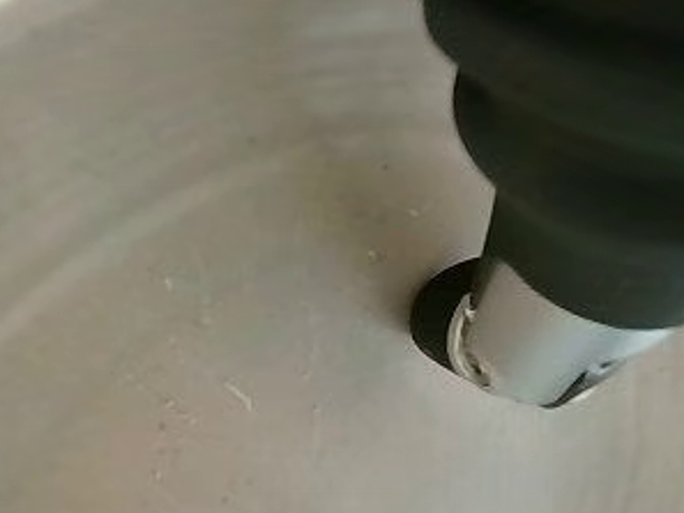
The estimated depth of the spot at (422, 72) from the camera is 4 inches.
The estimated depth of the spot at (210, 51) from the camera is 3 inches.
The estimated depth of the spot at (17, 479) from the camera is 3 inches.
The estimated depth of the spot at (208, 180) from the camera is 3 inches.
